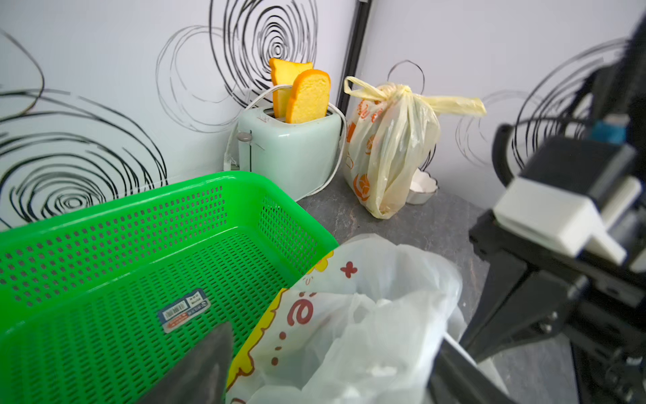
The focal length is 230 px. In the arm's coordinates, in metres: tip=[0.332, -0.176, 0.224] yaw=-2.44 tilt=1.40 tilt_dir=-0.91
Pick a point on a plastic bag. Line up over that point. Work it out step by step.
Plastic bag: at (393, 131)
Spot straight below the gripper: below the image
Offset right in the image ~ 0.151 m
Offset up in the image ~ 0.383 m
Image right, in the arm's axes = (cos(yaw), sin(yaw)) = (cos(-2.44), sin(-2.44)) = (-0.764, -0.645)
Image up, in the arm's axes = (-sin(yaw), cos(yaw)) = (0.645, -0.764)
Move = offset right * image right + offset up * image up = 0.151 * (-0.764, -0.645) + 0.383 * (0.645, -0.764) = (0.132, -0.390) m
Target = tip + move = (0.332, -0.176) + (0.132, -0.390) = (0.464, -0.566) m
Length of the move = sqrt(0.132**2 + (-0.390)**2) = 0.412 m
Lined up already (within 0.02 m)? 0.412 >= 0.02, so no
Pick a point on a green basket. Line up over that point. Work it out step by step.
Green basket: at (95, 267)
Spot straight below the gripper: below the image
Offset right in the image ~ -0.255 m
Offset up in the image ~ 0.137 m
Image right, in the arm's axes = (cos(yaw), sin(yaw)) = (cos(-2.44), sin(-2.44)) = (-0.764, -0.645)
Image up, in the arm's axes = (-sin(yaw), cos(yaw)) = (0.645, -0.764)
Move = offset right * image right + offset up * image up = -0.255 * (-0.764, -0.645) + 0.137 * (0.645, -0.764) = (0.283, 0.060) m
Target = tip + move = (0.332, -0.176) + (0.283, 0.060) = (0.615, -0.116) m
Length of the move = sqrt(0.283**2 + 0.060**2) = 0.289 m
Lined up already (within 0.02 m)? 0.289 >= 0.02, so no
